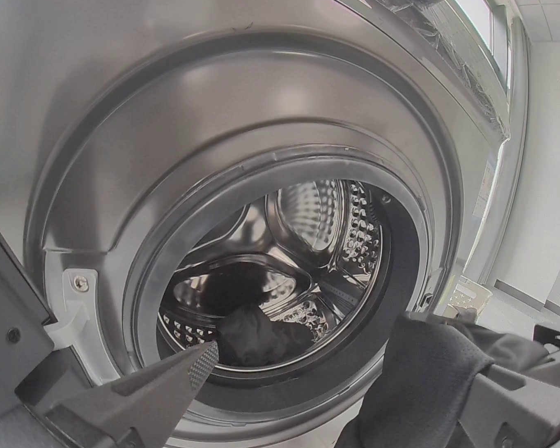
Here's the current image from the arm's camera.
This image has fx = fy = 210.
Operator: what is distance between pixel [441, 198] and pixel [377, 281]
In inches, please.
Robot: I'd say 6.2 in.
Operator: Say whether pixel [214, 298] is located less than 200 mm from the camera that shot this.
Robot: Nope
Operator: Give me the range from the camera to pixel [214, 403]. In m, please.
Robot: The camera is 0.184 m from pixel [214, 403].
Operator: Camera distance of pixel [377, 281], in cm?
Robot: It's 29.9 cm away.
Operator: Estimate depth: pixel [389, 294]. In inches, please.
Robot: Around 10.6 in.
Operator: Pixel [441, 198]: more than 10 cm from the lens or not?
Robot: Yep
